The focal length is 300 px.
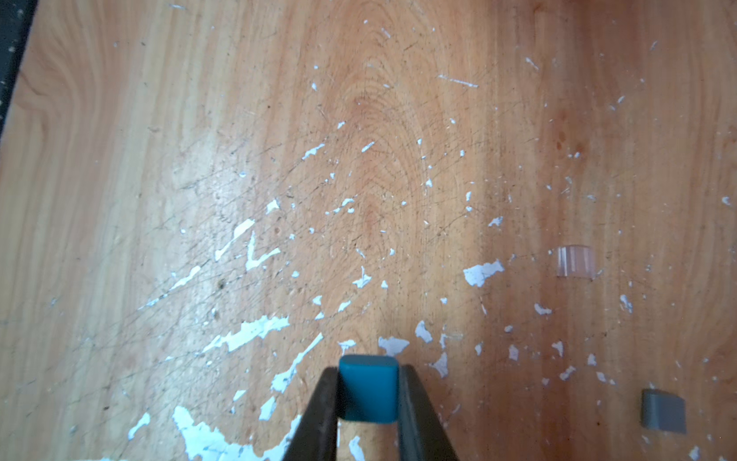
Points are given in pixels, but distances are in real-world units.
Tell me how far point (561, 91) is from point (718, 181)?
0.101 m

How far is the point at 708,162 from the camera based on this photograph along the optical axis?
0.168 meters

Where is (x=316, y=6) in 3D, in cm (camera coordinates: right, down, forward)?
(-2.9, -11.5, 15.9)

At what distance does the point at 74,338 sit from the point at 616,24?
0.324m

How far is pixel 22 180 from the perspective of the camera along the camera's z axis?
0.459 ft

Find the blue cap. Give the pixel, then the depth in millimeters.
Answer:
(369, 391), 96 millimeters

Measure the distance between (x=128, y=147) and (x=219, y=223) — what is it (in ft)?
0.188

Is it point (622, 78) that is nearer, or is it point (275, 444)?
point (275, 444)

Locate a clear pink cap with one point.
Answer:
[575, 260]

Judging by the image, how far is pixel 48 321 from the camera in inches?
5.32

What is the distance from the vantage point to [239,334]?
0.140 metres

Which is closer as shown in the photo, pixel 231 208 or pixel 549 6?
pixel 231 208

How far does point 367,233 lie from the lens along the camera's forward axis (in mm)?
149

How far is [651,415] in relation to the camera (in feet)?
0.484

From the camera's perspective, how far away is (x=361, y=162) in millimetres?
152

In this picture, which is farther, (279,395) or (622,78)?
(622,78)

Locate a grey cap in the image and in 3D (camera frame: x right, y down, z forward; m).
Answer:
(664, 411), at (0.143, 0.081, 0.148)

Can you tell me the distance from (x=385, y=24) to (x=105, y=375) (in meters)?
0.210

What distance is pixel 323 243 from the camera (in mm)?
147

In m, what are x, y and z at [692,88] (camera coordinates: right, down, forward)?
(0.192, -0.079, 0.172)
